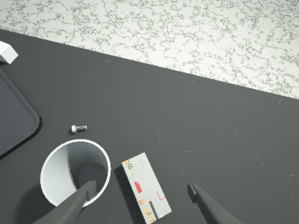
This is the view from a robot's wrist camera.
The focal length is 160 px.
forward TCP travel left to the bolt @ (77, 128) (inches) = 7.7
alignment offset from the tool axis to the block @ (4, 52) (inches; positive means right and up) = [-12.1, 7.3]
gripper tip distance to the box @ (145, 188) (inches) = 6.2
lateral move to align with the bolt @ (77, 128) (inches; use signs: + is right) = -5.2
Wrist-cam up/down from the gripper axis toward the bolt @ (77, 128) = up
the block @ (4, 52) ahead of fingertips along the tool axis (inches) = 9.6
